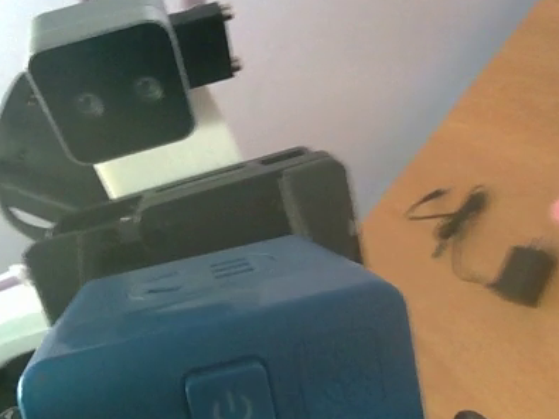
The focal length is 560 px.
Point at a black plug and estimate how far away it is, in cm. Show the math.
Position in the image: (529, 265)
Edge pixels: (511, 300), (541, 247)
Size in pixels = √((541 - 511)² + (300 - 247)²) = 61 px
True size ≈ 5.5 cm
Distance from the camera = focal length × true size / size in pixels = 560 × 5.5 / 61 = 50.5 cm
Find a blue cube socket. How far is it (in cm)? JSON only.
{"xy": [221, 401], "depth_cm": 8.1}
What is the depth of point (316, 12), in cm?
68.3
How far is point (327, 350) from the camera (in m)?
0.082
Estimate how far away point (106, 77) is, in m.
0.159
